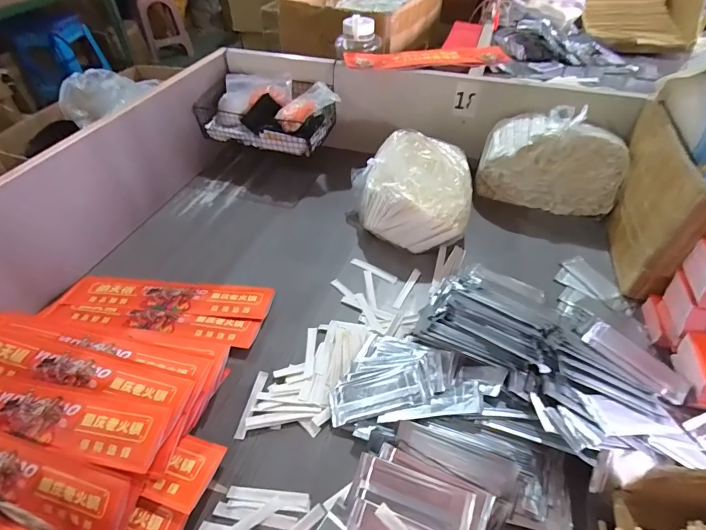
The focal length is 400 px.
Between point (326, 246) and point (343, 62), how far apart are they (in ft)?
1.311

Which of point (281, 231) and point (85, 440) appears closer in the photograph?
point (85, 440)

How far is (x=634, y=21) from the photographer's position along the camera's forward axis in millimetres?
1442

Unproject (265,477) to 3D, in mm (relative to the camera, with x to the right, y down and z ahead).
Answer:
(-104, 250, 466)

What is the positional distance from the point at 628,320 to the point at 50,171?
2.982ft

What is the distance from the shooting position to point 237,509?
1.441ft

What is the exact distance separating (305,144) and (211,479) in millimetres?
615

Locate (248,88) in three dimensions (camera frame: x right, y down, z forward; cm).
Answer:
(-22.4, -37.9, 85.2)

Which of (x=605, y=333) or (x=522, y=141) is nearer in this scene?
(x=605, y=333)

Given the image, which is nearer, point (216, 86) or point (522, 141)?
point (522, 141)

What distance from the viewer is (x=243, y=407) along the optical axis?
524 mm

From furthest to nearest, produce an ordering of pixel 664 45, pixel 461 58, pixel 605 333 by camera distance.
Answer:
pixel 664 45, pixel 461 58, pixel 605 333

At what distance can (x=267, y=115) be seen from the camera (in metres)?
0.846

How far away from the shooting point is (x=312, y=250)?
29.73 inches

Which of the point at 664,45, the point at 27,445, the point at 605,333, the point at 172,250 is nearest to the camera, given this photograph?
the point at 27,445

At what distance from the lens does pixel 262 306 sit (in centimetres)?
63.7

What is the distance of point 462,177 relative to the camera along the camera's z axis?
745 millimetres

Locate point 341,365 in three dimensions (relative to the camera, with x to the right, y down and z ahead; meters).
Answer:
(-0.016, 0.138, 0.548)

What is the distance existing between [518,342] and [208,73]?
0.805 meters

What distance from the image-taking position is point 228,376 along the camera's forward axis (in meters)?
0.552

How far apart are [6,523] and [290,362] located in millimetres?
334

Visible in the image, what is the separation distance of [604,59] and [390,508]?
1.512m

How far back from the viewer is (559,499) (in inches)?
16.99
